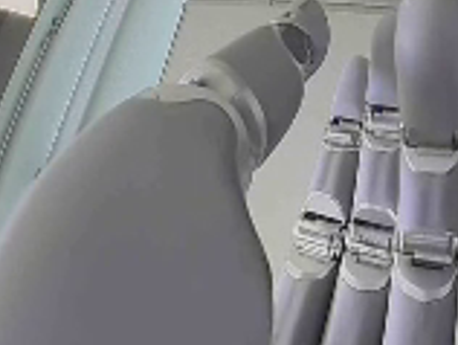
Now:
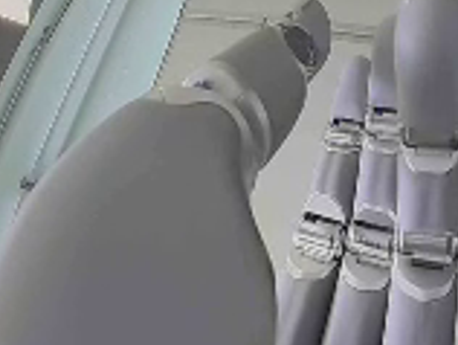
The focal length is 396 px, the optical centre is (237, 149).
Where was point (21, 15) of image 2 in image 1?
[29, 8]
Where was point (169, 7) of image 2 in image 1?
out of view
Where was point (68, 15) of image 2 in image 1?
[75, 5]
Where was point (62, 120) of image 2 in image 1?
[74, 109]
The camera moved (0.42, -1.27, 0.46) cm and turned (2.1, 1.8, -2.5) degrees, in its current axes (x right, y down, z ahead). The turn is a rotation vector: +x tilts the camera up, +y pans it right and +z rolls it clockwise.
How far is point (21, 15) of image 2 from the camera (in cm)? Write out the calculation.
Same point in image 1: (29, 8)
Lens distortion: too large to triangulate
Depth ≈ 145.6 cm
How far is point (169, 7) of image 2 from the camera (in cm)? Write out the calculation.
Same point in image 1: out of view, so can't triangulate
Depth ≈ 183.9 cm
